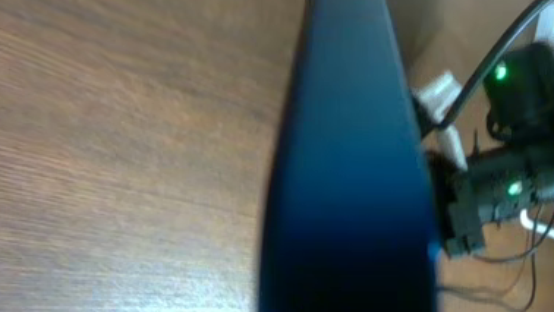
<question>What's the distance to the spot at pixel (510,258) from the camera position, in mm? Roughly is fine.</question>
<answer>637 millimetres</answer>
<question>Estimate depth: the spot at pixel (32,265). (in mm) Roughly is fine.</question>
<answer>251 millimetres</answer>
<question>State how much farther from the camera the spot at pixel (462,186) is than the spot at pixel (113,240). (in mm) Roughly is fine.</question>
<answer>59 millimetres</answer>
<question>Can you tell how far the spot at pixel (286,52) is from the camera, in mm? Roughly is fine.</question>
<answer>334 millimetres</answer>
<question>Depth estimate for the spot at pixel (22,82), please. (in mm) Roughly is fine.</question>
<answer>238 millimetres</answer>
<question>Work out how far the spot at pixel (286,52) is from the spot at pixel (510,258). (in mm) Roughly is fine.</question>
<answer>496 millimetres</answer>
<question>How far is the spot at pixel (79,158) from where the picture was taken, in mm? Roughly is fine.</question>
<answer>259 millimetres</answer>
